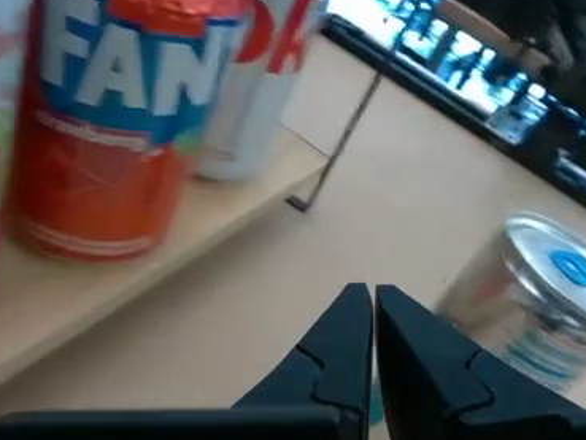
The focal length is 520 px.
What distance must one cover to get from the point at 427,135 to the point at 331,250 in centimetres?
34.5

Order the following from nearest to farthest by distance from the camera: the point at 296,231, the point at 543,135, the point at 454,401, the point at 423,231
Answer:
the point at 454,401 < the point at 296,231 < the point at 423,231 < the point at 543,135

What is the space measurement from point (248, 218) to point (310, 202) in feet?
0.412

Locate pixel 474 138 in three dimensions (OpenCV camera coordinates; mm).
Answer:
(262, -117, 728)

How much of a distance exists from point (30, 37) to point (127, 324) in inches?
5.91

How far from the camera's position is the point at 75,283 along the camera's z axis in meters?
0.204

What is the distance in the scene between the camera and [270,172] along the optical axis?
32.6cm

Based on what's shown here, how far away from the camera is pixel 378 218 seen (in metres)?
0.440

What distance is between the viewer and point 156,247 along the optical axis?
23.2 centimetres

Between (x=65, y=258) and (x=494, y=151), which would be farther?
(x=494, y=151)

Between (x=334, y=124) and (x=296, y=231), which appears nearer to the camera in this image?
(x=296, y=231)

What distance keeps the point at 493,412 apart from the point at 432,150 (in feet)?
1.966

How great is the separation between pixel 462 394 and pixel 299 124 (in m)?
0.482

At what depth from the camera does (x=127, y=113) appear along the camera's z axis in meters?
0.165

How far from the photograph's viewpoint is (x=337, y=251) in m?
0.379

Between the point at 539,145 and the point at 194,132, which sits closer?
the point at 194,132

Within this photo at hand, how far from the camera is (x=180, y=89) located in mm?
167

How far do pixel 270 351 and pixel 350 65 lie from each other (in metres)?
0.573

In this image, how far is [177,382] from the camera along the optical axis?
245mm

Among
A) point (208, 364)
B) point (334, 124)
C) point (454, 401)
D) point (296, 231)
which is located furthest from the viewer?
point (334, 124)

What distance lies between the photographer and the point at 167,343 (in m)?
0.260

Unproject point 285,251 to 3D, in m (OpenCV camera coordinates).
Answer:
(-0.005, 0.022, 0.356)

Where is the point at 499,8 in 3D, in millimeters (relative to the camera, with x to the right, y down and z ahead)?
(171, -174, 412)
